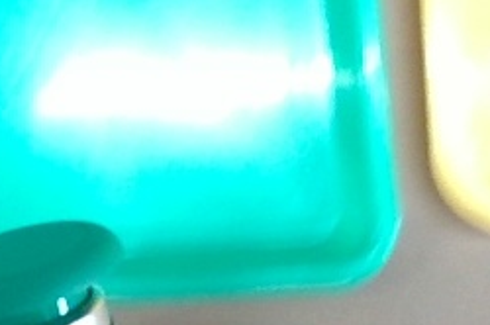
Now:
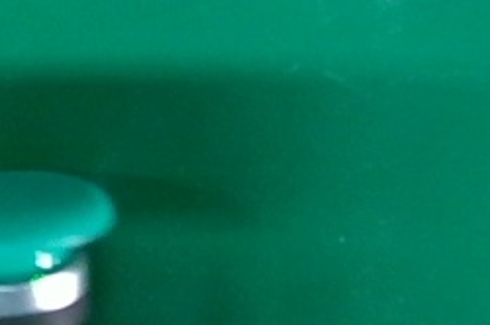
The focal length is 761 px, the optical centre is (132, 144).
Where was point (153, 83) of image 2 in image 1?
out of view
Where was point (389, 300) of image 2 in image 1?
out of view
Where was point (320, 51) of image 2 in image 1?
out of view
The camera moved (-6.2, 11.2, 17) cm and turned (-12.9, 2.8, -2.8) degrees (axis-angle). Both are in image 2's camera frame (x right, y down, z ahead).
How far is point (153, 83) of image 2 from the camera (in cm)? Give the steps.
Match in image 1: out of view, so can't triangulate
Depth ≈ 15.0 cm
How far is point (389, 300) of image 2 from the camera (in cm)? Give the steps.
Match in image 1: out of view, so can't triangulate
Depth ≈ 15.6 cm
